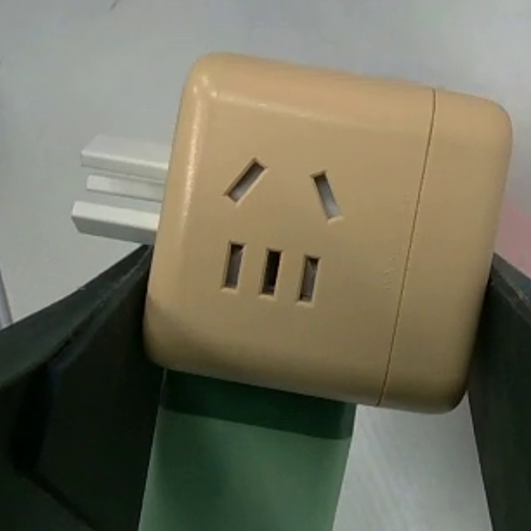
Operator: Told to pick the object farther right in the photo, which should the robot choose: the tan socket cube at column 332, row 209 or the green block at column 247, row 469?
A. the green block
B. the tan socket cube
Robot: B
Operator: In 'from the camera, the green block at column 247, row 469 is on the ___ of the tan socket cube at column 332, row 209', which option is incorrect, right or left?
A. left
B. right
Robot: B
